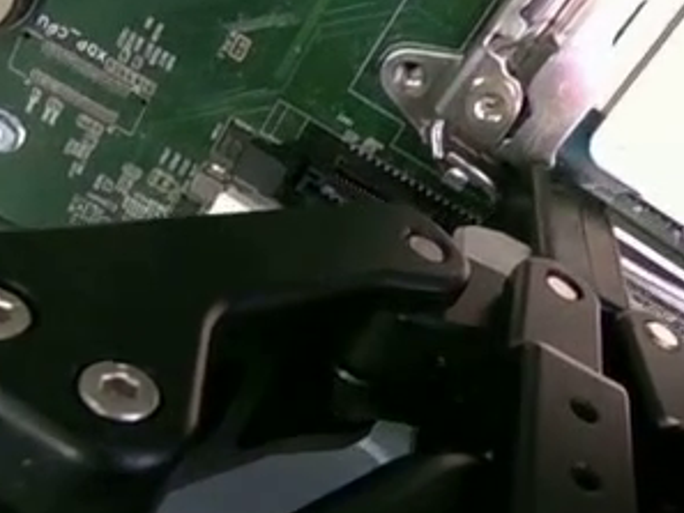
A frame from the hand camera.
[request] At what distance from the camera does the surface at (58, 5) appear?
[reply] roughly 152 millimetres
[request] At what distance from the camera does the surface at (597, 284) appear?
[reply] roughly 126 millimetres
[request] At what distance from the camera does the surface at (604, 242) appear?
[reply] roughly 137 millimetres
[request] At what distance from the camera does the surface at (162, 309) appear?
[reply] roughly 88 millimetres
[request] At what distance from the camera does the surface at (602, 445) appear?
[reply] roughly 87 millimetres
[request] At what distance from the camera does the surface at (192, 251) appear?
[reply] roughly 97 millimetres
